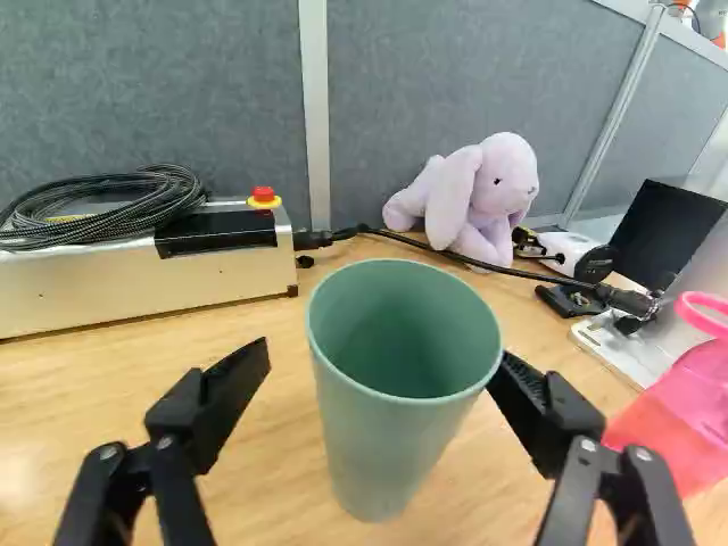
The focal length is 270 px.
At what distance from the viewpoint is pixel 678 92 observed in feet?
2.708

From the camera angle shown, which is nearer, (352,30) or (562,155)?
(352,30)

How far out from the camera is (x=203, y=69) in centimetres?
36.1

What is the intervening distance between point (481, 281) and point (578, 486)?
0.380 m

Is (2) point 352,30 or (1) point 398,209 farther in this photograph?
(1) point 398,209

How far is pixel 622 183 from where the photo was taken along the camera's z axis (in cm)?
96.7

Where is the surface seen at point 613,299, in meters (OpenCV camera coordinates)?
(0.311, 0.020, 0.353)

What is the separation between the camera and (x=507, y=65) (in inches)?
21.36

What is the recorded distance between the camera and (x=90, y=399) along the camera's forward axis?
0.779ft

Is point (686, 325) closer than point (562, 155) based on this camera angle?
Yes

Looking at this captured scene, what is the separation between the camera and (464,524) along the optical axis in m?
0.188

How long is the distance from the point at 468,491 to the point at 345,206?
49.3 cm

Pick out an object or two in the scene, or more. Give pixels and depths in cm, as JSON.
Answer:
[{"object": "table", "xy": [274, 466], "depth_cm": 20.9}, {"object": "green cup", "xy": [381, 449], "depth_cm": 10.7}]

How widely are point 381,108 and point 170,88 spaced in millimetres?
317

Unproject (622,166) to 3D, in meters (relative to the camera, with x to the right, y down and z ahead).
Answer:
(0.837, -0.397, 0.909)

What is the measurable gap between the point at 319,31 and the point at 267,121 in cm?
14.3

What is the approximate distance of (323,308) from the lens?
0.132m

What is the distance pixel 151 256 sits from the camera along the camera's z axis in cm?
27.5
